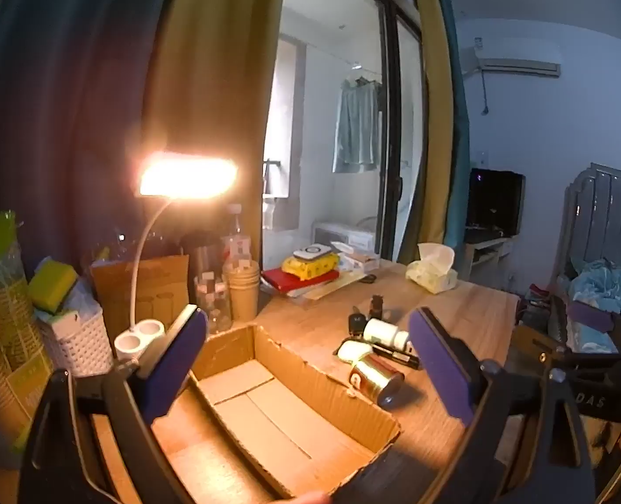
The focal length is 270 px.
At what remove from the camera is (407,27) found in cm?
125.6

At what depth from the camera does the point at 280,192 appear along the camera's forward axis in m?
2.514

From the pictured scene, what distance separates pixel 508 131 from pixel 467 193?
46.85 inches

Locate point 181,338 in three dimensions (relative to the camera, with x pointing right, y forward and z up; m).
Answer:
(-0.047, 0.087, -0.032)

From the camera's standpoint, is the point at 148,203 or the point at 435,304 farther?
the point at 435,304

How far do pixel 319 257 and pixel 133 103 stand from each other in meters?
0.532

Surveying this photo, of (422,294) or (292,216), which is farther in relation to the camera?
(292,216)

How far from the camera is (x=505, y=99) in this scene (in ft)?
5.045

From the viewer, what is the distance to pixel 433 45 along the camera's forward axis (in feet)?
3.334

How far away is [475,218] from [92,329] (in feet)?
6.931

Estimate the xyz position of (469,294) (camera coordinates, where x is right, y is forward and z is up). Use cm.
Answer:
(42.4, 62.3, -11.9)

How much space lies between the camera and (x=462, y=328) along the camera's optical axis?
0.485 metres

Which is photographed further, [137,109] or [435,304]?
[435,304]

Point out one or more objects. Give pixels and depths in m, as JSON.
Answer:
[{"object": "empty cardboard box", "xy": [281, 419], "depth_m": 0.287}]

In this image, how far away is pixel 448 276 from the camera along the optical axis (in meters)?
0.640

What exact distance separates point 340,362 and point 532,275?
2.197 m

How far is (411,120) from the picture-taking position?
60.35 inches

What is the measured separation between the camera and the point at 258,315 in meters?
0.547
